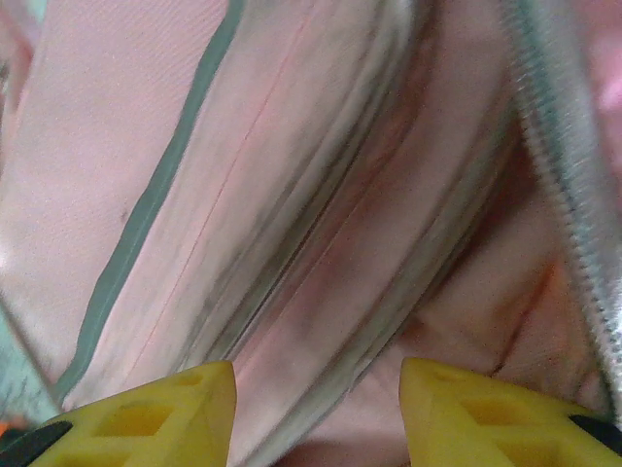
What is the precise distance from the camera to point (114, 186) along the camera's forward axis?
0.473 feet

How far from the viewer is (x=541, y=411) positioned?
0.213ft

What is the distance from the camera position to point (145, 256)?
139mm

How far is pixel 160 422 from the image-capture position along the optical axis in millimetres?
73

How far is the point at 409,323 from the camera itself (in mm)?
100

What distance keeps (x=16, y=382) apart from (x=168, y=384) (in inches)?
13.46

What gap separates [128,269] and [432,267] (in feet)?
0.374

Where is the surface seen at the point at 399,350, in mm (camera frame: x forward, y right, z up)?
(103, 23, -32)

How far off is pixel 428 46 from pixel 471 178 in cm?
3.0

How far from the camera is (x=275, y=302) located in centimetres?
11.7

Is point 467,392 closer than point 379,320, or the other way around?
point 467,392

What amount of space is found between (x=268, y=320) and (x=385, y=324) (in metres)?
0.038

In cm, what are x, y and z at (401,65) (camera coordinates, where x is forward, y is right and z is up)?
(8.4, 2.0, 3.7)

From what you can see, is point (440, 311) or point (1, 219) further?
point (1, 219)

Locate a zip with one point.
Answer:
(559, 195)

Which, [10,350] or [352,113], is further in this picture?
[10,350]

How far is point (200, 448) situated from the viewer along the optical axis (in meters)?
0.068

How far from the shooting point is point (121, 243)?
0.479 feet
